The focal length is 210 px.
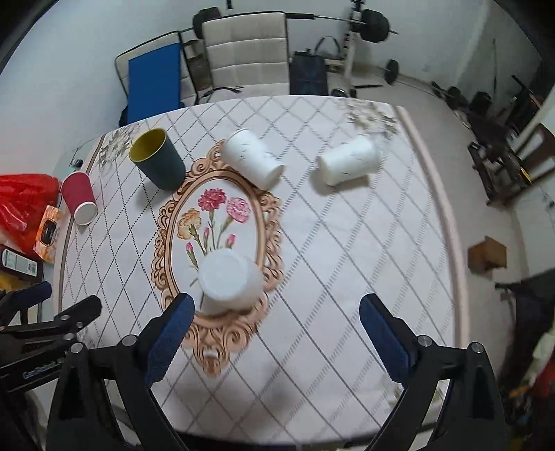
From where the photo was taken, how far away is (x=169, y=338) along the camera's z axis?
0.274ft

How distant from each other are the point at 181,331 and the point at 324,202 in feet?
0.941

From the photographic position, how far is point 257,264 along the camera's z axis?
0.989 feet

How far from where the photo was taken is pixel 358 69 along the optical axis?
161.0 cm

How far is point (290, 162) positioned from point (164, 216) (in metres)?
0.246

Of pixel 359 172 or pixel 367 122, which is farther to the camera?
pixel 367 122

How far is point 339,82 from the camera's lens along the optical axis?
1.462 metres

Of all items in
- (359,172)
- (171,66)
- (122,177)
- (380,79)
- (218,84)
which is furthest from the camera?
(380,79)

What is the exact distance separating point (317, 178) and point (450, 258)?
0.922ft

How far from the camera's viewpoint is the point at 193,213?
0.343m

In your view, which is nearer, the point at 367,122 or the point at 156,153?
the point at 156,153

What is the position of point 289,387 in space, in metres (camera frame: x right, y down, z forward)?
(0.018, 0.203, 0.230)

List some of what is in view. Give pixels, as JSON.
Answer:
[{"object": "wooden box", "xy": [486, 257]}, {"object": "red paper cup", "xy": [79, 198]}]

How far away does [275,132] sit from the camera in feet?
1.333

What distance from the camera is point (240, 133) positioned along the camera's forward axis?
315mm

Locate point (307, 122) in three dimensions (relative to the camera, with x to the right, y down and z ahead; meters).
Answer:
(0.067, -0.241, 0.414)

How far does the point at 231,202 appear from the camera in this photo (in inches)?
13.52

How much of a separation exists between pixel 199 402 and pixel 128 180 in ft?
1.526
